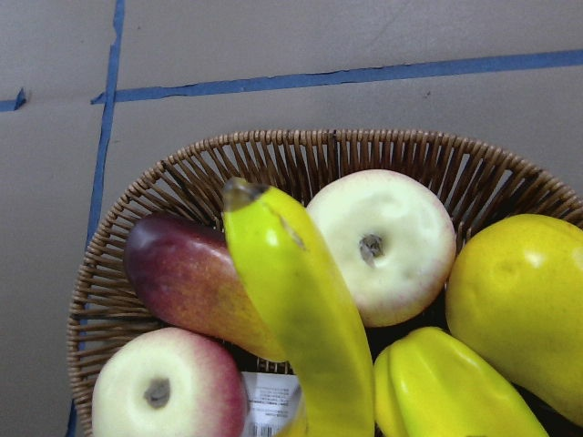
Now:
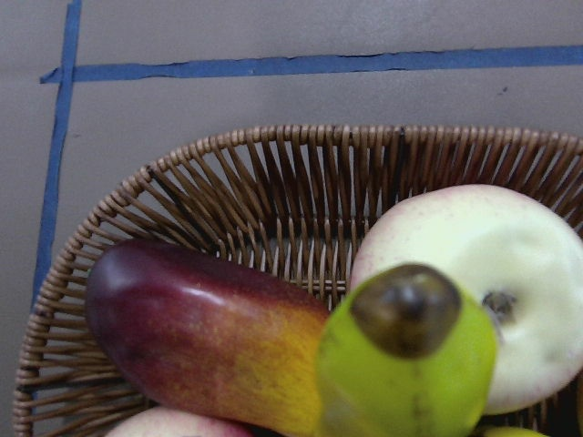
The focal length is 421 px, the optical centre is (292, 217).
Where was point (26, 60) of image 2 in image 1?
[81, 87]
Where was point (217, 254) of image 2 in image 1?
[214, 227]
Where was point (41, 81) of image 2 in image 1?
[91, 103]
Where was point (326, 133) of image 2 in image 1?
[283, 135]
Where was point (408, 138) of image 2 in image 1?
[338, 138]
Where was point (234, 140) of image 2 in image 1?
[220, 142]
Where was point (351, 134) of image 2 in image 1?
[299, 136]
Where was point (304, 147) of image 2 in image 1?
[270, 145]
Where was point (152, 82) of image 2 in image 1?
[170, 100]
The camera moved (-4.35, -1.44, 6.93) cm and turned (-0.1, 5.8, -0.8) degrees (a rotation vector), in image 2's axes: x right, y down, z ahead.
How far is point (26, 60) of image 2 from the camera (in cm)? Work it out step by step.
Same point in image 1: (81, 87)
Lens distortion: small
Without the rotation = (81, 87) rotated by (0.1, -5.8, 0.8) degrees = (26, 75)
Shift in y = 75 - 60 = 15 px
Pixels from centre = 75 - 217 = -142 px
Depth = (focal length * move down - pixels from centre * move ahead) / shift = (421 * (-1.44) - (-142) * 6.93) / 15 = (-606.24 - (-984.06)) / 15 = 377.82 / 15 = 25.2 cm
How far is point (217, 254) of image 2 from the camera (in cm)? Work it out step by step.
Same point in image 1: (214, 227)
Lens distortion: small
Without the rotation = (214, 227) rotated by (0.1, -5.8, 0.8) degrees = (169, 225)
Shift in x = 169 - 217 = -48 px
Pixels from centre = 169 - 292 = -123 px
Depth = (focal length * move right - pixels from centre * move ahead) / shift = (421 * (-4.35) - (-123) * 6.93) / (-48) = (-1831.35 - (-852.39)) / (-48) = -978.96 / (-48) = 20.4 cm
